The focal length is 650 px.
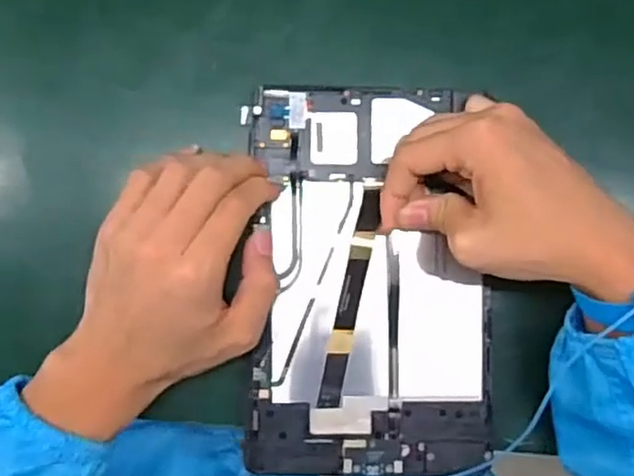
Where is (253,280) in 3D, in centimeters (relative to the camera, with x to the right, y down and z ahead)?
(-3.7, 2.5, 37.6)

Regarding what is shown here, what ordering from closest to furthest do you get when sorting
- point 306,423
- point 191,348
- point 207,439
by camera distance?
point 191,348
point 306,423
point 207,439

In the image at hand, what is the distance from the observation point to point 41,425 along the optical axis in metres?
0.357

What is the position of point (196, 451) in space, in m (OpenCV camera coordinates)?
(-0.093, 0.166, 0.502)

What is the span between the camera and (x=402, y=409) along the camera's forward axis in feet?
1.313

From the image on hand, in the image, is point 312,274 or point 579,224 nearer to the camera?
point 579,224

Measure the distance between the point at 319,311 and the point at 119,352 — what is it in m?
0.122

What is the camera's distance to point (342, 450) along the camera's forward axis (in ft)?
1.314

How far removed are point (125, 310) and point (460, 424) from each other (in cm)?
21.1

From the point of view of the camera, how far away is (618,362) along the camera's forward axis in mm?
343

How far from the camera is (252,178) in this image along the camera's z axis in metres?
0.371

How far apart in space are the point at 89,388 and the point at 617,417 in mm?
288

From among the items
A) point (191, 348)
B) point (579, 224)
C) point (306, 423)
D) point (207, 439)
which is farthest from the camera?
point (207, 439)

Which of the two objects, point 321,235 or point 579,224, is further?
point 321,235

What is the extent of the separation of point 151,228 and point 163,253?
1.8 centimetres

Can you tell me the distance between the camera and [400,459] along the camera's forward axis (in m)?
0.399

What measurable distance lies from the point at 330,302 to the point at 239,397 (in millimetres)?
92

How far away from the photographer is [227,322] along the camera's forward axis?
0.367 metres

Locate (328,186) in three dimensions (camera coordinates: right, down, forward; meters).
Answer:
(0.008, -0.033, 0.409)

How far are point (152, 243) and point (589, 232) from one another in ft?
0.739

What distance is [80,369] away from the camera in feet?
1.165

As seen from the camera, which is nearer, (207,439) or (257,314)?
(257,314)

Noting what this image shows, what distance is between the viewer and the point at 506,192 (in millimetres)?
335
